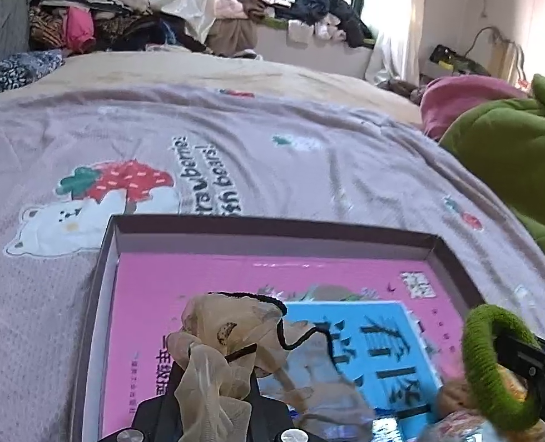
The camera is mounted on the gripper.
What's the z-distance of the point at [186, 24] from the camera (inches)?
69.3 inches, roughly.
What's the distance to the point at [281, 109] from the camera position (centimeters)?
About 61.4 centimeters from the camera.
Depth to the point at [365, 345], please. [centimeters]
It's about 22.5 centimeters away.
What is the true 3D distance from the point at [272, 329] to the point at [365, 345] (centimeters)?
It's about 14.1 centimeters.
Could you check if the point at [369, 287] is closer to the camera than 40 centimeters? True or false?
True.
